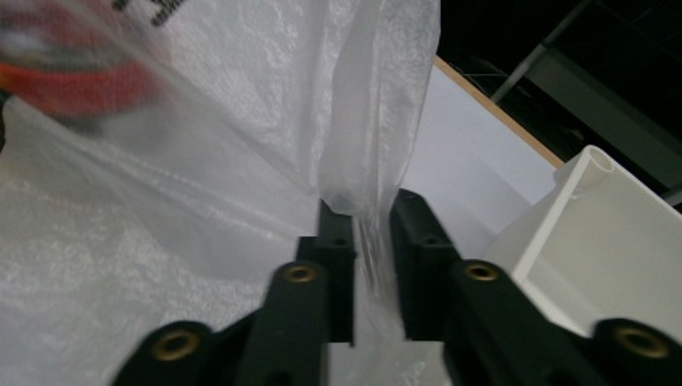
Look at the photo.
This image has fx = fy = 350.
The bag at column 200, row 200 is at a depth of 7 inches.
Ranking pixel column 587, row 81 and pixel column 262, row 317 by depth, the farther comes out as pixel column 587, row 81.
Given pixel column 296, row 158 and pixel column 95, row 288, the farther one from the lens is pixel column 296, row 158.
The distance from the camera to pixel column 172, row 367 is 2 inches.
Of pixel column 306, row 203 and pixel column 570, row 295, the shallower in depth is pixel column 306, row 203.
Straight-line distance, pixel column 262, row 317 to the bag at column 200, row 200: 5 inches.
